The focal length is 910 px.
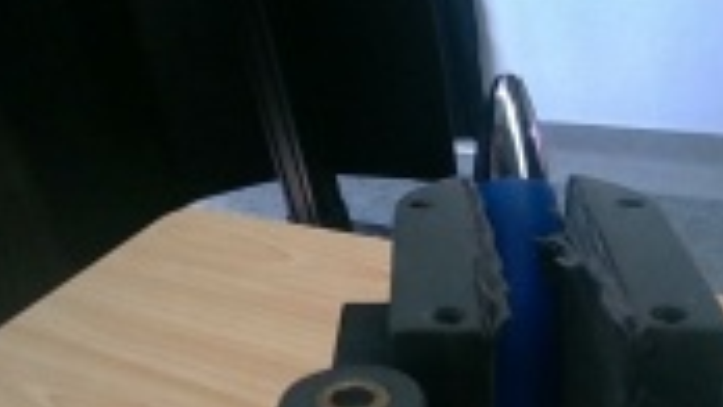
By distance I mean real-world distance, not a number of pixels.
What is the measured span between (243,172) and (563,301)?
1.673 meters

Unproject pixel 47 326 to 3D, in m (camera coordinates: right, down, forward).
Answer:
(-0.206, 0.081, 0.619)

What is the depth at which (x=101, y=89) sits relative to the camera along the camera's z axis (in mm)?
1519

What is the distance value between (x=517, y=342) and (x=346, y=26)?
1.504m

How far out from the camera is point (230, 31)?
1.670 metres

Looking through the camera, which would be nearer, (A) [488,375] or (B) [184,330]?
(A) [488,375]

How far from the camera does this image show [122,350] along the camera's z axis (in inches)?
22.38

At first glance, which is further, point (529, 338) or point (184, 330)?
point (184, 330)

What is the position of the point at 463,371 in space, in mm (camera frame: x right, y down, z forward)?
(9, 14, 77)

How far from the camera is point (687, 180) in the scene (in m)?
1.838

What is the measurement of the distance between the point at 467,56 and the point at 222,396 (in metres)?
1.545

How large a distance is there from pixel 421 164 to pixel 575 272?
1545 mm

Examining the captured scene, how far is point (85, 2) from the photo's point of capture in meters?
1.472

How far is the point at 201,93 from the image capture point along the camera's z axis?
164.5 centimetres

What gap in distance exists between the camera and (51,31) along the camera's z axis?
1.432 metres

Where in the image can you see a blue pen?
(521, 330)

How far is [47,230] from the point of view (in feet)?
4.802

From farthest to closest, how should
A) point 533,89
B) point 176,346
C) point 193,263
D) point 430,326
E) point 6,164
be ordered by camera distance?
point 533,89 > point 6,164 > point 193,263 > point 176,346 > point 430,326
